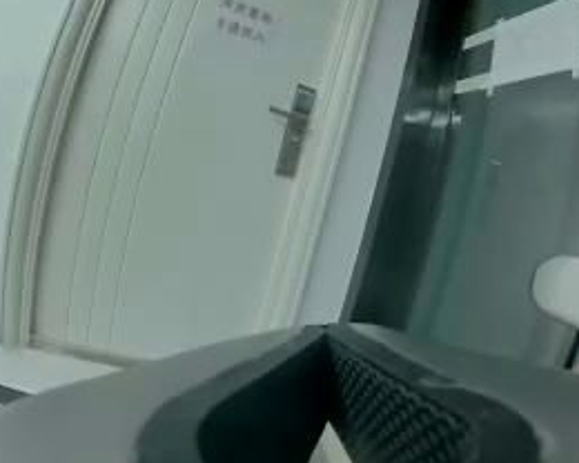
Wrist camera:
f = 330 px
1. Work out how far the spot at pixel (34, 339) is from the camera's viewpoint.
1120 millimetres
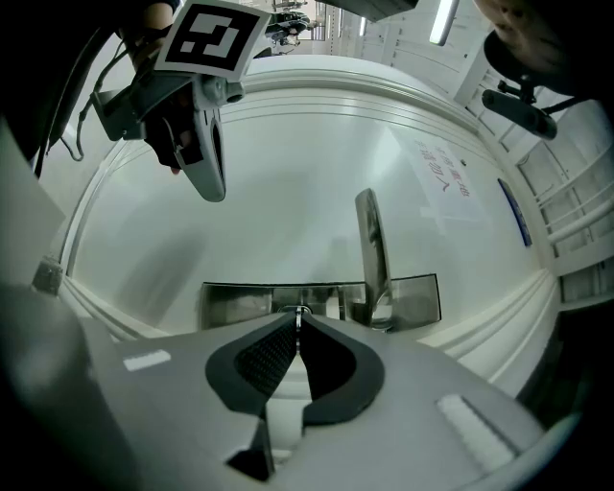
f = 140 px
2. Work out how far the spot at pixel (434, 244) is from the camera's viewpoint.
195 millimetres
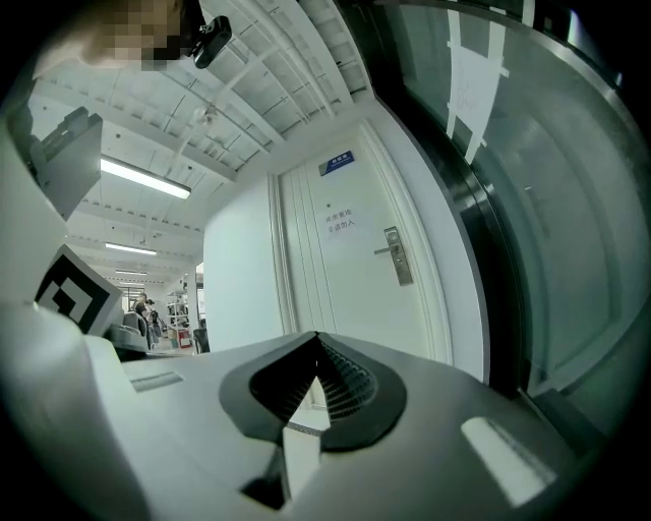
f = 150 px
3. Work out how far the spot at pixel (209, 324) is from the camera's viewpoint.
1697 millimetres
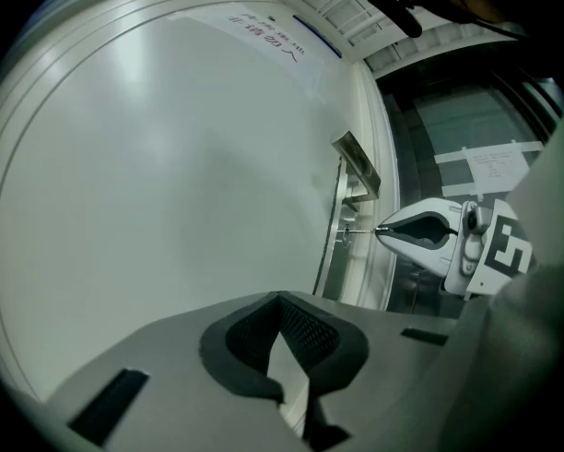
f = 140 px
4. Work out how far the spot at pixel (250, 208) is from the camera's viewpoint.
139 millimetres
